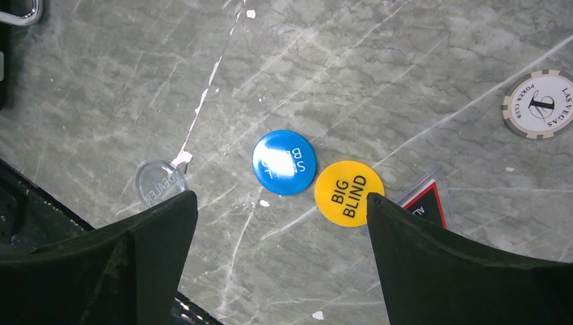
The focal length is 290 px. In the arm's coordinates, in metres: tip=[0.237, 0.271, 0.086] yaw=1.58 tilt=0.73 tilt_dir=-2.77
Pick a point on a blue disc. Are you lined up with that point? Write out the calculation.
Blue disc: pixel (284, 162)
Going straight down, the gripper lands at: (313, 168)
Gap right in the image ≈ -0.023 m
Gap up in the image ≈ 0.003 m
Image right, in the arm's axes = (cos(yaw), sin(yaw)) = (cos(1.58), sin(1.58)) = (-0.009, 1.000)
Image up, in the arm's axes = (-sin(yaw), cos(yaw)) = (-1.000, -0.009)
Move = gap right × image right + gap up × image up = -0.023 × (-0.009, 1.000) + 0.003 × (-1.000, -0.009) = (-0.003, -0.023) m
New position = tip + move = (0.237, 0.271) + (-0.003, -0.023) = (0.234, 0.248) m
Distance to move = √((-0.003)² + (-0.023)²) = 0.023 m
Lined up (within 0.02 m)? 0.023 ≥ 0.02, so no
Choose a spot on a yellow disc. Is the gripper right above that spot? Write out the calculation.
Yellow disc: pixel (349, 193)
Going straight down, the gripper lands at: (313, 168)
Gap right in the image ≈ 0.026 m
Gap up in the image ≈ -0.016 m
Image right, in the arm's axes = (cos(yaw), sin(yaw)) = (cos(1.58), sin(1.58)) = (-0.009, 1.000)
Image up, in the arm's axes = (-sin(yaw), cos(yaw)) = (-1.000, -0.009)
Move = gap right × image right + gap up × image up = 0.026 × (-0.009, 1.000) + (-0.016) × (-1.000, -0.009) = (0.016, 0.026) m
New position = tip + move = (0.237, 0.271) + (0.016, 0.026) = (0.253, 0.297) m
Distance to move = √(0.016² + 0.026²) = 0.031 m
Lined up (within 0.02 m)? 0.031 ≥ 0.02, so no
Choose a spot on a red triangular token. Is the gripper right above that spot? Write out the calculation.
Red triangular token: pixel (426, 203)
Going straight down, the gripper lands at: (313, 168)
Gap right in the image ≈ 0.077 m
Gap up in the image ≈ -0.019 m
Image right, in the arm's axes = (cos(yaw), sin(yaw)) = (cos(1.58), sin(1.58)) = (-0.009, 1.000)
Image up, in the arm's axes = (-sin(yaw), cos(yaw)) = (-1.000, -0.009)
Move = gap right × image right + gap up × image up = 0.077 × (-0.009, 1.000) + (-0.019) × (-1.000, -0.009) = (0.018, 0.077) m
New position = tip + move = (0.237, 0.271) + (0.018, 0.077) = (0.255, 0.348) m
Distance to move = √(0.018² + 0.077²) = 0.079 m
Lined up (within 0.02 m)? 0.079 ≥ 0.02, so no
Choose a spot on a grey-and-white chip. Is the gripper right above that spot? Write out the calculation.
Grey-and-white chip: pixel (540, 103)
Going straight down, the gripper lands at: (313, 168)
Gap right in the image ≈ 0.135 m
Gap up in the image ≈ 0.047 m
Image right, in the arm's axes = (cos(yaw), sin(yaw)) = (cos(1.58), sin(1.58)) = (-0.009, 1.000)
Image up, in the arm's axes = (-sin(yaw), cos(yaw)) = (-1.000, -0.009)
Move = gap right × image right + gap up × image up = 0.135 × (-0.009, 1.000) + 0.047 × (-1.000, -0.009) = (-0.048, 0.135) m
New position = tip + move = (0.237, 0.271) + (-0.048, 0.135) = (0.189, 0.406) m
Distance to move = √((-0.048)² + 0.135²) = 0.143 m
Lined up (within 0.02 m)? 0.143 ≥ 0.02, so no
